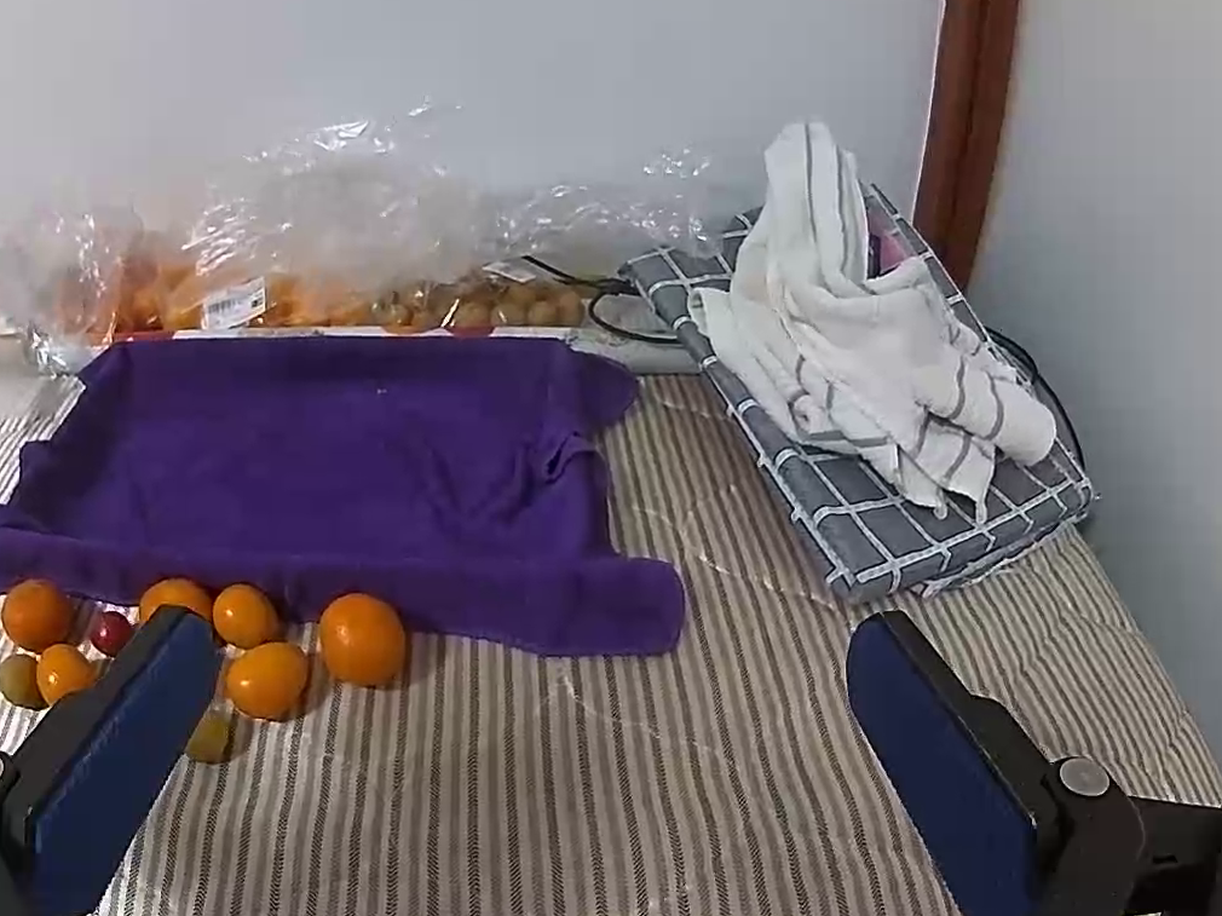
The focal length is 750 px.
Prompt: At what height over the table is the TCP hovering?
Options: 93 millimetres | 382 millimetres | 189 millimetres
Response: 189 millimetres

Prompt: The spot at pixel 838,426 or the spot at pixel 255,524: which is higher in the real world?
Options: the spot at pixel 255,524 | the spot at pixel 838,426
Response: the spot at pixel 838,426

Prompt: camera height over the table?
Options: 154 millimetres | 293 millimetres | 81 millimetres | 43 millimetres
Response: 293 millimetres

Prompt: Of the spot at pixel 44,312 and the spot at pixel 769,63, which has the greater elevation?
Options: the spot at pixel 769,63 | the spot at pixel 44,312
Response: the spot at pixel 769,63

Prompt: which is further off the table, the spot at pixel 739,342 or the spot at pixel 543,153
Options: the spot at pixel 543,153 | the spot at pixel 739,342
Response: the spot at pixel 543,153

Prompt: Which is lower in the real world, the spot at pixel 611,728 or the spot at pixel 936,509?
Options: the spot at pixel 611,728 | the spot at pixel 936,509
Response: the spot at pixel 611,728

